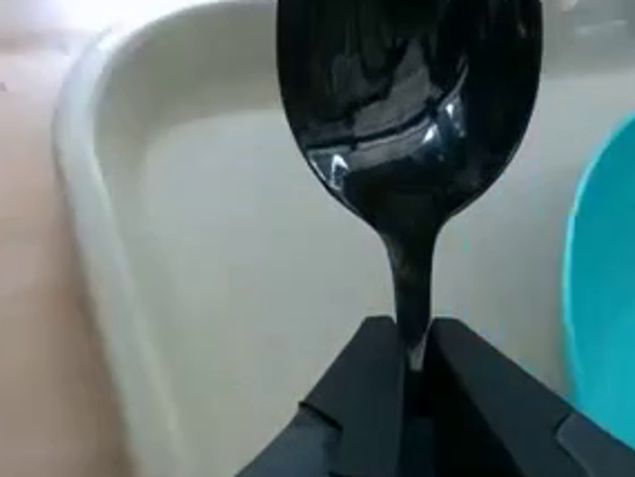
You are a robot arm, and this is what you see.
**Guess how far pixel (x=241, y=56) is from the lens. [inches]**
10.1

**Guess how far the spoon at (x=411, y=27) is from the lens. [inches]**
3.7

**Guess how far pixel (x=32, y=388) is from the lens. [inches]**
6.8

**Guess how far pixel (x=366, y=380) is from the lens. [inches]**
3.2

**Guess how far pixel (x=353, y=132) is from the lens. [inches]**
3.9

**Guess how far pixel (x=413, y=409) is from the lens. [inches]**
3.6

